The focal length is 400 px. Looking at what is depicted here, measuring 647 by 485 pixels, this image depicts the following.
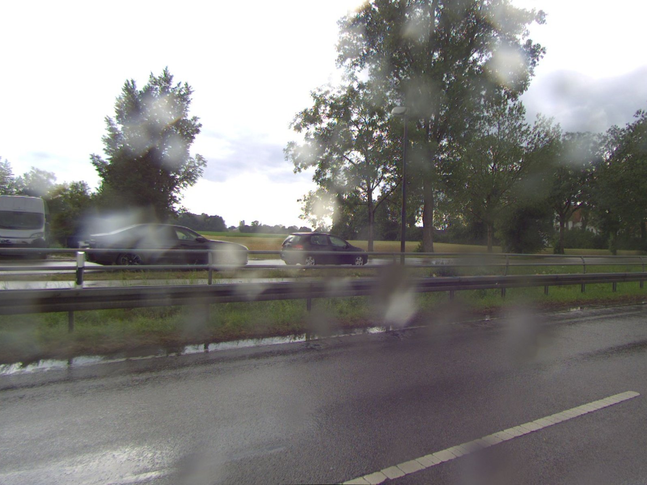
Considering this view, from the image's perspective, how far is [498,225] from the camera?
40604 millimetres

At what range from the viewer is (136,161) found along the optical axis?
94.6 feet

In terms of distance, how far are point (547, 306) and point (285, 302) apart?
23.1 feet

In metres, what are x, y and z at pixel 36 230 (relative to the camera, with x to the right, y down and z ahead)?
(-12.31, -0.48, 17.41)

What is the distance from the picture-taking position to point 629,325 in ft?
24.8

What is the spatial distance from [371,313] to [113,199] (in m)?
36.2

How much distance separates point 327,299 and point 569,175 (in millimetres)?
42399

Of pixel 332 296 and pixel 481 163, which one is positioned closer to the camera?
pixel 332 296

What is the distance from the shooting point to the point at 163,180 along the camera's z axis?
2917 cm

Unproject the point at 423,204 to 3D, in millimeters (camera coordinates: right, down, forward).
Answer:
(8262, -3013, 32521)

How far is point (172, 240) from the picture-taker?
44.2 ft

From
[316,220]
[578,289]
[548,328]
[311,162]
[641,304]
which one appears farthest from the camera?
[316,220]

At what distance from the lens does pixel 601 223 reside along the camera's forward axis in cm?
5191

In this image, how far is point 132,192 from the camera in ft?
93.7

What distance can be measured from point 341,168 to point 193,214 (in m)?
12.5

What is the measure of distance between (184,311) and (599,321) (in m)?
8.29

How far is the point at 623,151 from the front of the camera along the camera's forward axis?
3377 cm

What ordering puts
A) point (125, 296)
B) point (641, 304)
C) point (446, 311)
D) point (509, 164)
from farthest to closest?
point (509, 164) > point (641, 304) > point (446, 311) > point (125, 296)

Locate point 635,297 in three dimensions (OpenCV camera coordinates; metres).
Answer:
(10.21, 1.73, 12.75)

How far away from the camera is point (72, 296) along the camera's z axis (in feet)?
18.9

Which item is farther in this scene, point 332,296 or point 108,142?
point 108,142

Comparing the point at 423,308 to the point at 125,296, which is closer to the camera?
the point at 125,296

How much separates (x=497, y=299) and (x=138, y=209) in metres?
27.9
